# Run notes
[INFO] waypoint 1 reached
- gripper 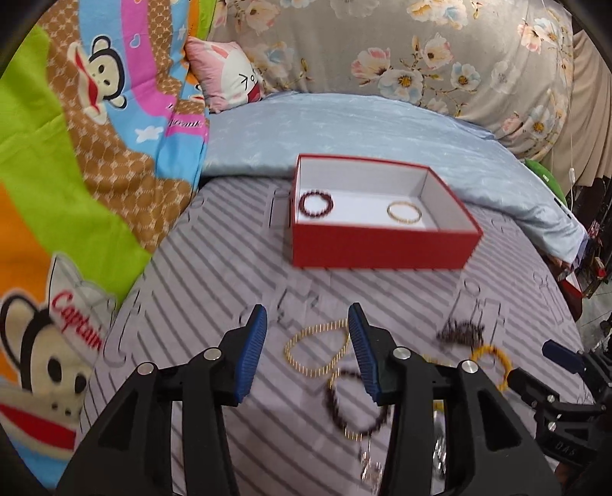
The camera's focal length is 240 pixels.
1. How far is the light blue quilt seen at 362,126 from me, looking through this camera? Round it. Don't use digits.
Sixty-one centimetres.
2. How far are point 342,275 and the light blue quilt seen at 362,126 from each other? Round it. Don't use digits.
Fifty-four centimetres.
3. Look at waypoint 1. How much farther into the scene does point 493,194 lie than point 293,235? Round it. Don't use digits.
Fifteen centimetres.
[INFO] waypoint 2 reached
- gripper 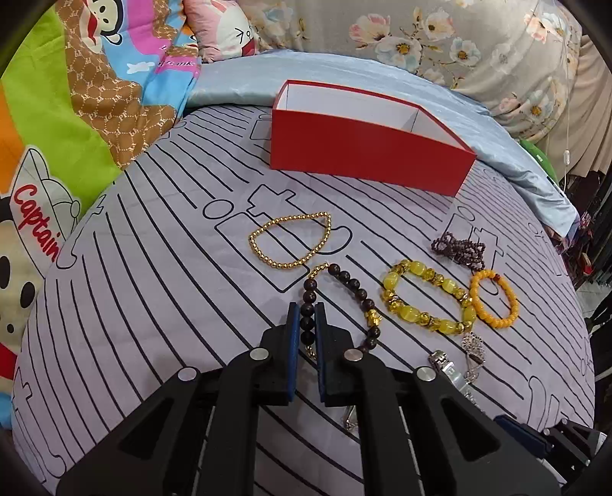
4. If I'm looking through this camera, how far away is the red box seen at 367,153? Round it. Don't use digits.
Twenty-one centimetres.
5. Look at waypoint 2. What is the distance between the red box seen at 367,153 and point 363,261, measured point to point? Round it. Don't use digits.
Eleven centimetres.
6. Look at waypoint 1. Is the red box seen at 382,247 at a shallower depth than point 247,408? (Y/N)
N.
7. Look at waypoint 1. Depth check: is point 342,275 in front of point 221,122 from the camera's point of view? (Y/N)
Y.
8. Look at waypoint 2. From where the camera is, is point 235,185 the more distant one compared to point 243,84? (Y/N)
N.
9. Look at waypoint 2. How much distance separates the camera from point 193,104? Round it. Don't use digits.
Thirty-four centimetres.
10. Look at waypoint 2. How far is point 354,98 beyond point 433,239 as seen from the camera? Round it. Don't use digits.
Twelve centimetres.
